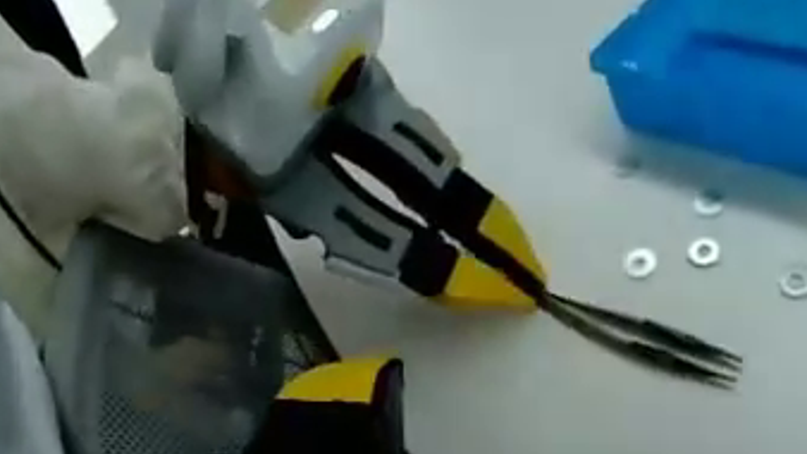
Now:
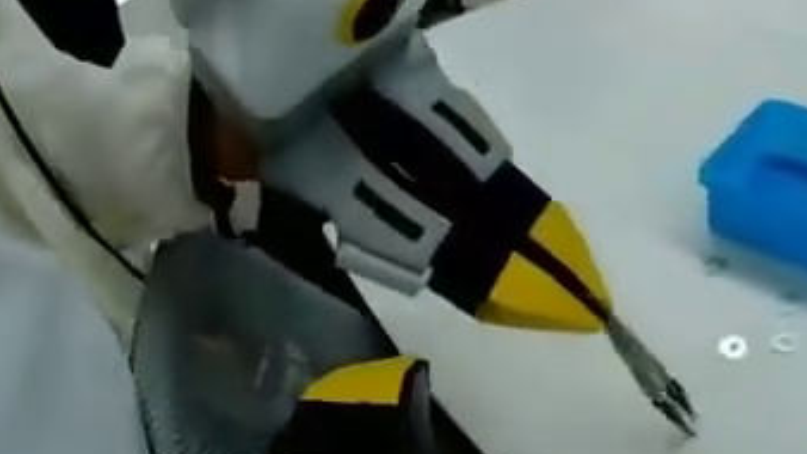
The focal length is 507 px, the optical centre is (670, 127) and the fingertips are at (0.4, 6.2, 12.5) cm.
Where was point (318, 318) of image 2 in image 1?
[237, 286]
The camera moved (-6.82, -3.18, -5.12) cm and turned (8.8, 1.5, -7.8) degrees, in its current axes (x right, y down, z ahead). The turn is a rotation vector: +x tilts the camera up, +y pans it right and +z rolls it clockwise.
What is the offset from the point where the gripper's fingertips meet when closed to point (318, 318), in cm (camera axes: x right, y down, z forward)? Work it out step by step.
Same point in image 1: (237, 286)
Lens distortion: too large to triangulate
Estimated depth ≈ 24.8 cm
Right of the camera ≈ -22.4 cm
Down from the camera ≈ 12.1 cm
Offset = (right, down, depth) − fingertips = (-22.4, 12.1, 24.8) − (0.4, 6.2, 12.5) = (-22.8, 5.9, 12.3) cm
If I closed now, would that point be between the fingertips? no
